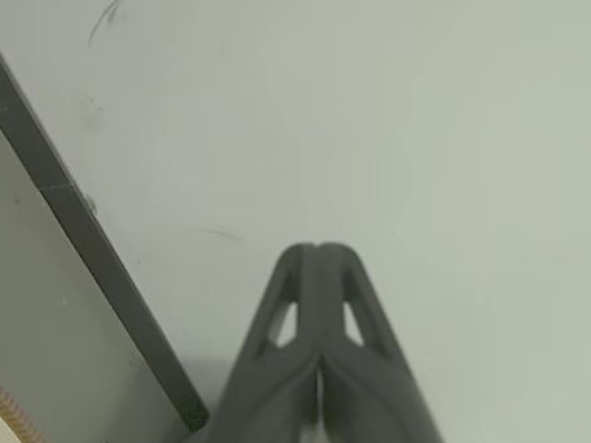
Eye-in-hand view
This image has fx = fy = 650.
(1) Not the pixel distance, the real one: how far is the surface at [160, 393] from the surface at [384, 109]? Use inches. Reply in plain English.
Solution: Estimated: 21 inches.
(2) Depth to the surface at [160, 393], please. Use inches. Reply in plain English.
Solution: About 36 inches from the camera.
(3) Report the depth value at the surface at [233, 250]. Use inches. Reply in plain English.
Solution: Somewhere near 29 inches.
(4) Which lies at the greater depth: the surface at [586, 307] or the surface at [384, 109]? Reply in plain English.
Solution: The more distant is the surface at [586, 307].
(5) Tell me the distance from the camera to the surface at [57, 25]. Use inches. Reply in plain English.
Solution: The surface at [57, 25] sits about 23 inches away.
